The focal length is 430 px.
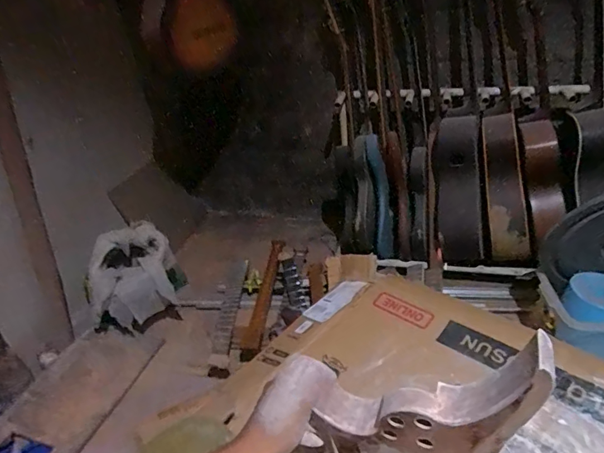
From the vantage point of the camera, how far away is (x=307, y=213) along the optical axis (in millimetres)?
1955

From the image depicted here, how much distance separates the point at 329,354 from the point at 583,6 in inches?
50.75

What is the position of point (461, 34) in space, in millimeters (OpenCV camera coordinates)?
(522, -628, 1386)

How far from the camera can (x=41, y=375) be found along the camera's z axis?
55.00 inches

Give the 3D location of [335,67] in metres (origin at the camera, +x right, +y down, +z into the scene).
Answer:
(0.129, -0.603, 1.640)

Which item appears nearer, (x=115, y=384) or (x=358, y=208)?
(x=115, y=384)

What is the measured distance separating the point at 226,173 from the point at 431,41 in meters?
1.064

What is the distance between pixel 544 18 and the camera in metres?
1.310

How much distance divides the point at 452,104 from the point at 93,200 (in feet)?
4.141

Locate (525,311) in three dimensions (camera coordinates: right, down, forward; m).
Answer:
(0.751, 0.284, 1.411)

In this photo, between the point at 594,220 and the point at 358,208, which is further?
the point at 358,208

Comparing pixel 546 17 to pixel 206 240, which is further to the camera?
pixel 206 240

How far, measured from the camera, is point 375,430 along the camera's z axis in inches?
18.11

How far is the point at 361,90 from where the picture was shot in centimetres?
154.6

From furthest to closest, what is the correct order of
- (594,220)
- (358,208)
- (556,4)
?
(358,208) > (556,4) > (594,220)

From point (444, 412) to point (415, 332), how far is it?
463 mm

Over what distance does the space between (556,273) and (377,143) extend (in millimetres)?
716

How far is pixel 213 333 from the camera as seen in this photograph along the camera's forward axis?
4.652 feet

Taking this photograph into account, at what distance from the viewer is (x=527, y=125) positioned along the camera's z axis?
142.6 centimetres

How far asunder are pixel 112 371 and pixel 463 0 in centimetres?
159.9

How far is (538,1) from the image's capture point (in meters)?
1.295

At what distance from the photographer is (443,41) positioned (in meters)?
1.408

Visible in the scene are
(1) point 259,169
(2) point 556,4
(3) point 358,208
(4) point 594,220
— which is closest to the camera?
(4) point 594,220
